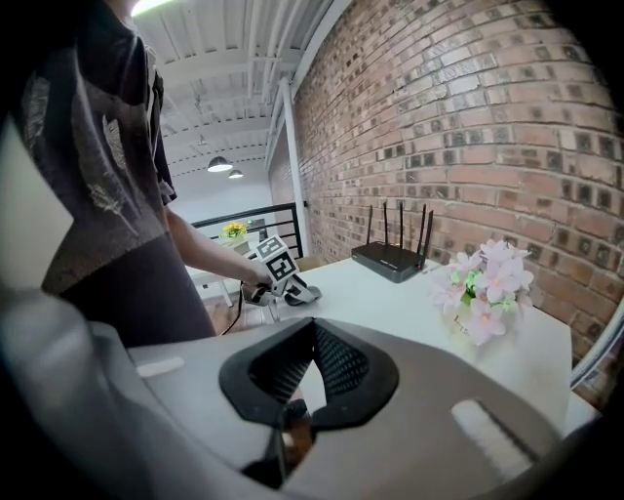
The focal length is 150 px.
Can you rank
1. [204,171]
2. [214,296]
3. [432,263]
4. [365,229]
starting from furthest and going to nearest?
[204,171]
[214,296]
[365,229]
[432,263]

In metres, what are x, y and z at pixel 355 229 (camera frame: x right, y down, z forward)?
(0.274, -0.104, 1.007)

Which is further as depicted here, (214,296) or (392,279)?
(214,296)

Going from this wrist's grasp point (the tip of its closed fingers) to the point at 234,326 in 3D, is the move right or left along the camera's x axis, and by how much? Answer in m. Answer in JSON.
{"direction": "left", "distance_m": 0.782}

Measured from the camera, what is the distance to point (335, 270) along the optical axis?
0.56 meters

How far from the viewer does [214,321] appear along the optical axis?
1256mm

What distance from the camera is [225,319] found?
1291mm

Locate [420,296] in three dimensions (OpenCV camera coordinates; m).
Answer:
(0.294, 0.145, 0.351)

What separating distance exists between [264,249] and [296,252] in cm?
184.4

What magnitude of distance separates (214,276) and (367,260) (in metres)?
0.75

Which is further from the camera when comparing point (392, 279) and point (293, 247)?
point (293, 247)

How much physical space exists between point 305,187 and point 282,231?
76.6cm

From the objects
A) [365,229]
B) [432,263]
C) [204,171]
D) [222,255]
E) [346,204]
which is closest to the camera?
[222,255]

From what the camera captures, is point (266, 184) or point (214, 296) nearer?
point (214, 296)

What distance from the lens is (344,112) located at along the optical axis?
75.6 cm

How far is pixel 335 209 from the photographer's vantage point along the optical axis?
1197 mm

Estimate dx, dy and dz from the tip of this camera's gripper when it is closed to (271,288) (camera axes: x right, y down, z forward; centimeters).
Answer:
(-9.3, 4.5, 21.0)

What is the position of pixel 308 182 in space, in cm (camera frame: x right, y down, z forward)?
(-8.9, -73.5, 164.8)

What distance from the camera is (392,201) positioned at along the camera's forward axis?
65.1 cm

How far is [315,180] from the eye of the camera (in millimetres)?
1457

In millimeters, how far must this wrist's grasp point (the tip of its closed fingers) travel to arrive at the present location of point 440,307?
392

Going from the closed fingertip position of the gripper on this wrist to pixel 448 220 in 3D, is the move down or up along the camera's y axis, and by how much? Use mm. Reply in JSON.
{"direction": "up", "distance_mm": 141}

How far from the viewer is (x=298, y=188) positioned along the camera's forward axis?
1.62m

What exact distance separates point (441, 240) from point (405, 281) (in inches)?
9.29

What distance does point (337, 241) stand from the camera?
130.1 centimetres

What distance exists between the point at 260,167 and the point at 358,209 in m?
5.08

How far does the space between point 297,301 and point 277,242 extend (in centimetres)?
17.9
